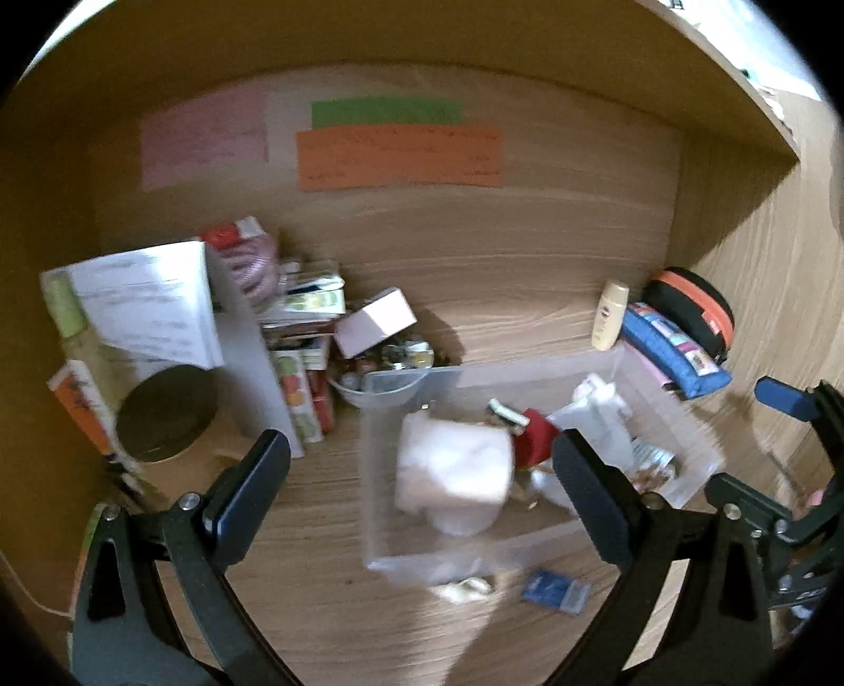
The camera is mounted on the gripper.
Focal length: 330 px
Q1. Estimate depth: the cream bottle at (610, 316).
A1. 38.8 cm

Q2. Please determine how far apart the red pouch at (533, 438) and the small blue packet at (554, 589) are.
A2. 12.7 cm

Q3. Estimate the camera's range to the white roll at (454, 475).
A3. 17.4 cm

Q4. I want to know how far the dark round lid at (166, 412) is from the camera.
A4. 16.1 cm

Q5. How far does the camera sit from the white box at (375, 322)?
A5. 28.4 cm

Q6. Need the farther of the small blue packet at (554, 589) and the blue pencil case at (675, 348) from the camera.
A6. The blue pencil case

